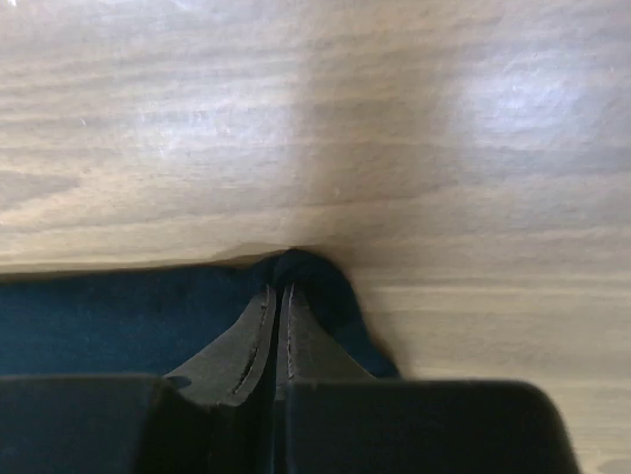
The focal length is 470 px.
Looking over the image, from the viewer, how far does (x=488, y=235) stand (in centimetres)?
13.4

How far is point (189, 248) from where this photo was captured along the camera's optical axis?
6.03 inches

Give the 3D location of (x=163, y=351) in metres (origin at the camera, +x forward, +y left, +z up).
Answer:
(0.173, 0.057, -0.043)

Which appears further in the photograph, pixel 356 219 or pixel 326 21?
pixel 356 219

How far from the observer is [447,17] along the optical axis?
0.102m

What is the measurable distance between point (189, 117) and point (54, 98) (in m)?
0.040

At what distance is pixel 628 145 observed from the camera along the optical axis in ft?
0.371

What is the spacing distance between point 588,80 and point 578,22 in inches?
0.52

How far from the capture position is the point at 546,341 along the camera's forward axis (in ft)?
0.507

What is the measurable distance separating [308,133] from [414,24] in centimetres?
3.7

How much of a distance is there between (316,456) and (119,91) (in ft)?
0.392

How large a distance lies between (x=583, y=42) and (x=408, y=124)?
0.133 ft

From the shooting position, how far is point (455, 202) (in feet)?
0.424

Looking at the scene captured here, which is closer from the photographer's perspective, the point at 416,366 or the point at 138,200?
the point at 138,200

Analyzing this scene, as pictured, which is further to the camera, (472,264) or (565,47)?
(472,264)

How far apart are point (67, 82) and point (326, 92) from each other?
0.071 metres

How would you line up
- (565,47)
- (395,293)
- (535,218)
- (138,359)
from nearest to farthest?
(565,47) → (535,218) → (395,293) → (138,359)

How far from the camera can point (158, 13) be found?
4.32 inches

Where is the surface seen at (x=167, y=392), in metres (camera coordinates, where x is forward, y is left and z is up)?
(0.035, 0.011, -0.012)

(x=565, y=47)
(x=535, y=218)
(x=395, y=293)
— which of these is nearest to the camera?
(x=565, y=47)

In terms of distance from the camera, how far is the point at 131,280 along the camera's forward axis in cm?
16.4

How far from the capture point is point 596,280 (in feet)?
0.451

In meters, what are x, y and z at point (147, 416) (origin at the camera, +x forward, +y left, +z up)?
(0.032, 0.012, -0.013)
